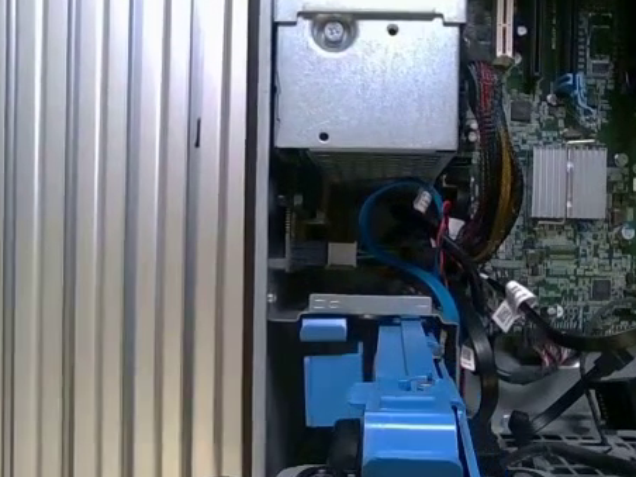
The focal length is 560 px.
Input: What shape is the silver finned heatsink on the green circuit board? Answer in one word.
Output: Rectangular
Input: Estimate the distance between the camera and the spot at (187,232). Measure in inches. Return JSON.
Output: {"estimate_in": 14.3}
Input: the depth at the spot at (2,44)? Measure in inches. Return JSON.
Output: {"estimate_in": 15.0}
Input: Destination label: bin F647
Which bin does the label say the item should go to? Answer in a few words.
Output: Bin F647
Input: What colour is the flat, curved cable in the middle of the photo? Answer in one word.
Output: Blue
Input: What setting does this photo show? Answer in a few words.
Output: Inside an open computer case
